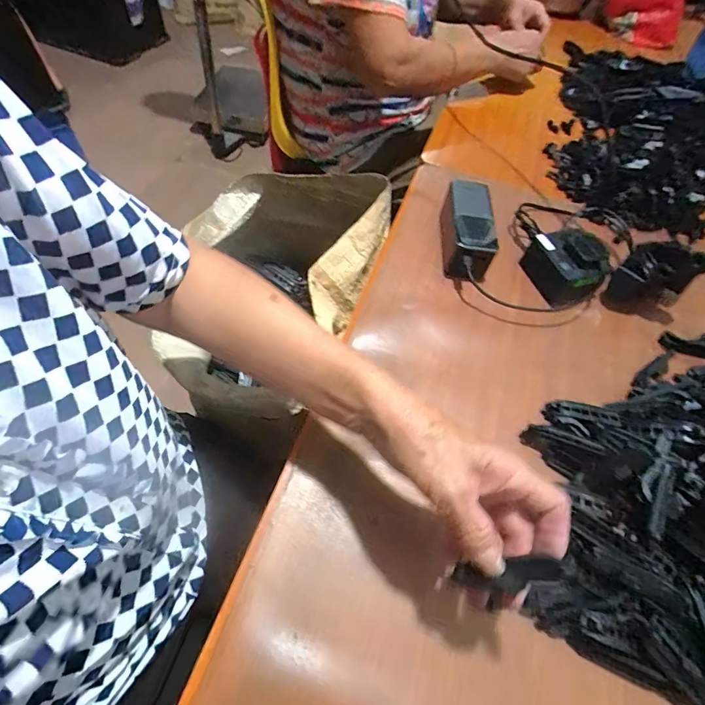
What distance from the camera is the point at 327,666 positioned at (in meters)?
0.282

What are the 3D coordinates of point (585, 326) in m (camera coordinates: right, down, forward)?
(0.291, -0.033, 0.490)

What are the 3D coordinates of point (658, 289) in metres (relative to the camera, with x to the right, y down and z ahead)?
(0.374, -0.077, 0.480)

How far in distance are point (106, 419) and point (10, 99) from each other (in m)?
0.183

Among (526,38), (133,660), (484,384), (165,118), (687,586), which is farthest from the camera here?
(165,118)

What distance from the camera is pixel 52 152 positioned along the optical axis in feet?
0.708

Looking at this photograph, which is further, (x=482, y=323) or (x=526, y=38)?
(x=526, y=38)

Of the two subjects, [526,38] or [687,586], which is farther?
[526,38]

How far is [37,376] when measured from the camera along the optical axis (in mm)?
214

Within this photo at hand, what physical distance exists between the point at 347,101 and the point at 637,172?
0.537 m

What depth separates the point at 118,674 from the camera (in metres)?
0.321

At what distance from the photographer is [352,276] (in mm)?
509

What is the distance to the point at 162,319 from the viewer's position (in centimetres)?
33.2

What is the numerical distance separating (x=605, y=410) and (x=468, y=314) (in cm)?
17.6

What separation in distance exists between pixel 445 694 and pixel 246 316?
306 mm

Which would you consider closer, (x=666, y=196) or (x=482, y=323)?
(x=482, y=323)

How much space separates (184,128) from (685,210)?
1.722 m

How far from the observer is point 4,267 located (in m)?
0.195

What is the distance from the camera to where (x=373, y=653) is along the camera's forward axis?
0.944 feet

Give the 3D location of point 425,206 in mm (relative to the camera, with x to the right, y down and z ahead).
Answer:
(107, -215, 577)

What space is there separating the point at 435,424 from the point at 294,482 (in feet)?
0.540

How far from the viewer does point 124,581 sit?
312 mm

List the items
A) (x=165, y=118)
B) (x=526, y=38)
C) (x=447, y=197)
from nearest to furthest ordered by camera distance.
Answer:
1. (x=447, y=197)
2. (x=526, y=38)
3. (x=165, y=118)
